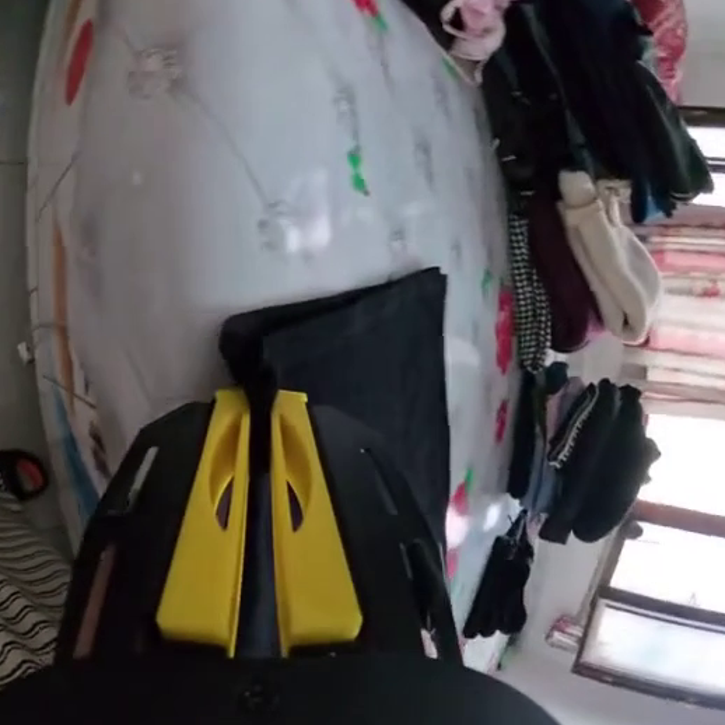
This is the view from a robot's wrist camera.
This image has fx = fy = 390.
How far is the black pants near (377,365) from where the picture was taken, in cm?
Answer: Somewhere near 29.3 cm.
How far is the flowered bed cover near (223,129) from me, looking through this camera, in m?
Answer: Roughly 0.173 m from the viewpoint.
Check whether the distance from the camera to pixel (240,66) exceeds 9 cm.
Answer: Yes.
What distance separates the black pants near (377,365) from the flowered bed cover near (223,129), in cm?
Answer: Around 18.8 cm, point to point.
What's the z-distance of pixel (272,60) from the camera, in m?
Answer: It's about 0.189 m away.
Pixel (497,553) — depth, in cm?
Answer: That's 81.4 cm.
